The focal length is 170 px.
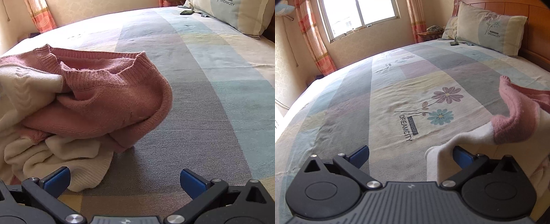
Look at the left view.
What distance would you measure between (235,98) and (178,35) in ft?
1.274

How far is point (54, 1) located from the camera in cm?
186.5

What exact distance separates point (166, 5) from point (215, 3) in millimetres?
1290

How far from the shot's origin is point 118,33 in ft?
2.286

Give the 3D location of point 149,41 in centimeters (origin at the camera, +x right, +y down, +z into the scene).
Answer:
(4.4, -24.6, 56.3)

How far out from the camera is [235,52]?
449 mm

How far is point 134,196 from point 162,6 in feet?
7.223

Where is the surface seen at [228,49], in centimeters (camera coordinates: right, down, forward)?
(29.2, -20.3, 46.7)

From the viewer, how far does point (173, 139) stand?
9.63 inches

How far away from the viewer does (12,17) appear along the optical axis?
5.765 feet

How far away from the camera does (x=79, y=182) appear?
0.185 meters

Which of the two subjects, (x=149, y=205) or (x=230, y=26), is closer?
(x=149, y=205)

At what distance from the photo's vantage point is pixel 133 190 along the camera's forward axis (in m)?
0.194

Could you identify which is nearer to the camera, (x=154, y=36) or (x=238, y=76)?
(x=238, y=76)

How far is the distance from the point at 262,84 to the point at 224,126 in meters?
0.198

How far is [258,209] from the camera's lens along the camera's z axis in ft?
0.166

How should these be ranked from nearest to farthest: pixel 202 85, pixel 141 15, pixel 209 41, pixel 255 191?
pixel 255 191, pixel 202 85, pixel 209 41, pixel 141 15

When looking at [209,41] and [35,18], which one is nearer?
[209,41]

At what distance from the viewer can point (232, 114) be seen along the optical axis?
0.265 metres

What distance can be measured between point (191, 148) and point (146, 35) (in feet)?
1.705

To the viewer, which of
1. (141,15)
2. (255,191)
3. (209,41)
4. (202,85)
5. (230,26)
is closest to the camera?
(255,191)

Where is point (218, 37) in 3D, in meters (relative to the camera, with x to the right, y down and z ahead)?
(0.307, -0.286, 0.554)

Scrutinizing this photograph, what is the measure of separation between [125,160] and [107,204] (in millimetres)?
66
